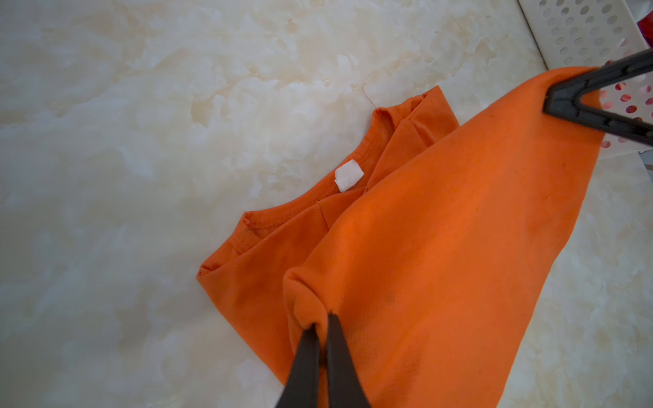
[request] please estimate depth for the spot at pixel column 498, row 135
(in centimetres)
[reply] about 12.2 centimetres
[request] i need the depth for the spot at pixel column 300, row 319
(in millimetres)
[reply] about 84 millimetres
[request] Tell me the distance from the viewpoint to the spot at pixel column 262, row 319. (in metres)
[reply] about 0.135 metres
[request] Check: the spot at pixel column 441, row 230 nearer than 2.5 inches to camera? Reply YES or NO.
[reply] NO
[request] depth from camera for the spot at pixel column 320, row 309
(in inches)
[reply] about 3.3 inches
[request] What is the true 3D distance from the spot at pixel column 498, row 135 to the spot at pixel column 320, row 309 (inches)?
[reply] about 4.8 inches
